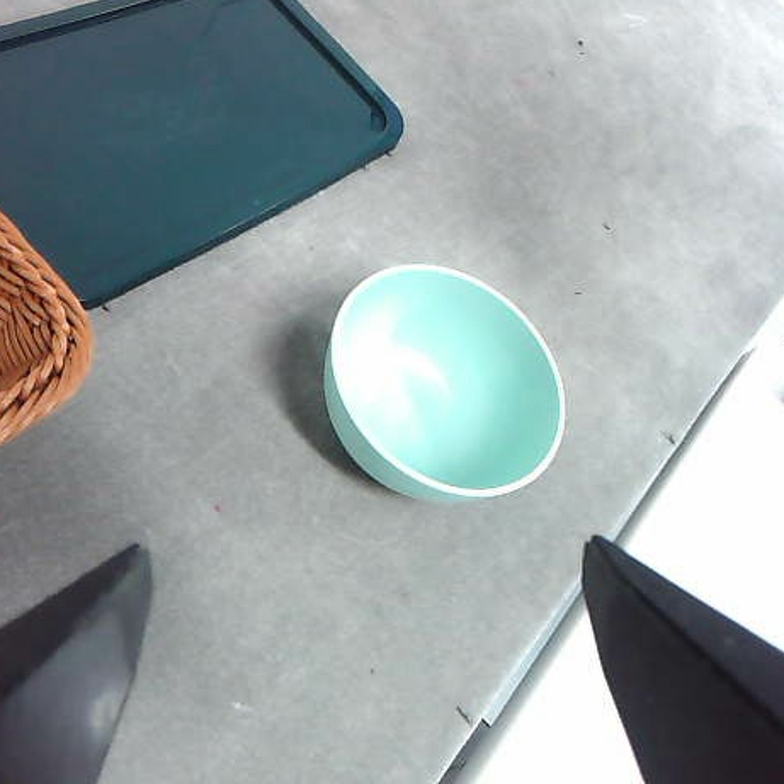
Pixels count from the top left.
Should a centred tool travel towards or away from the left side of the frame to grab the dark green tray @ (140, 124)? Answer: towards
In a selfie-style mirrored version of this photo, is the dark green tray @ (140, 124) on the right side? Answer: yes
